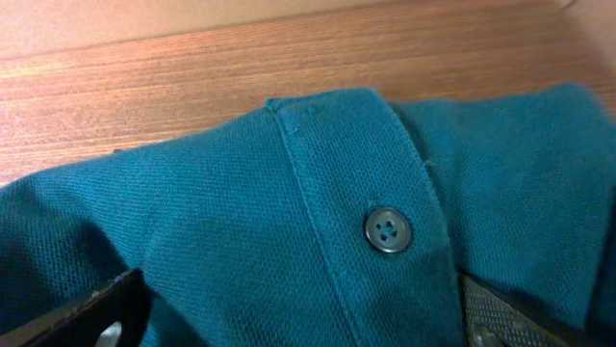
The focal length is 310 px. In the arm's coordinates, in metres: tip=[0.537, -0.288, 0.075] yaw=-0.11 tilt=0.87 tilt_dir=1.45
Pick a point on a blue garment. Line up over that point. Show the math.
Blue garment: at (229, 207)
Going straight down, the gripper lands at: (304, 287)
Gap right in the picture ≈ -0.024 m
Gap up in the picture ≈ 0.023 m
Picture right, in the arm's axes = (cos(yaw), sin(yaw)) = (cos(-0.11), sin(-0.11)) = (0.994, -0.110)
Picture up, in the arm's axes = (-sin(yaw), cos(yaw)) = (0.110, 0.994)
Move = gap right × picture right + gap up × picture up = -0.024 × (0.994, -0.110) + 0.023 × (0.110, 0.994) = (-0.021, 0.026) m
Goal = tip + move = (0.537, -0.288) + (-0.021, 0.026) = (0.516, -0.262) m
Distance to move = √((-0.021)² + 0.026²) = 0.033 m
Lined up to begin with (within 0.02 m)? 0.033 ≥ 0.02, so no
